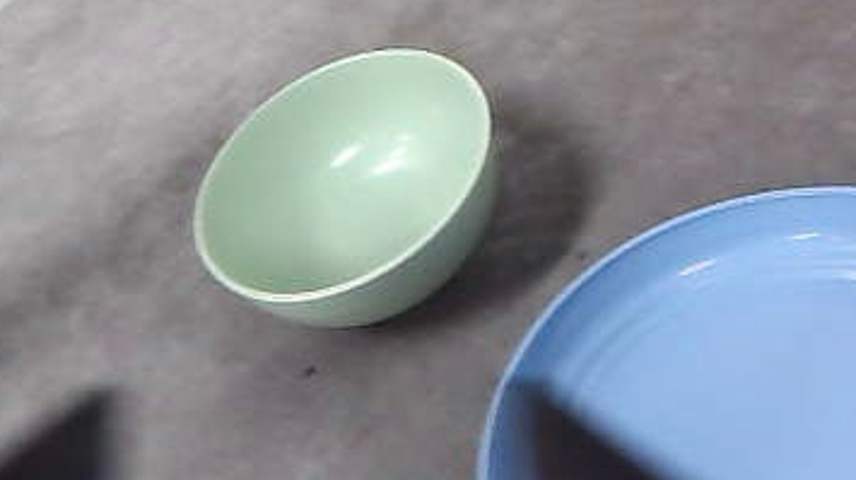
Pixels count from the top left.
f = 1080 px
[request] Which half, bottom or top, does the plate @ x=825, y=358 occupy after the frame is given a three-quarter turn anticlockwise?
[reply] bottom
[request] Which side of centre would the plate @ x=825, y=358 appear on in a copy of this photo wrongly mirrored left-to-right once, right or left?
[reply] left
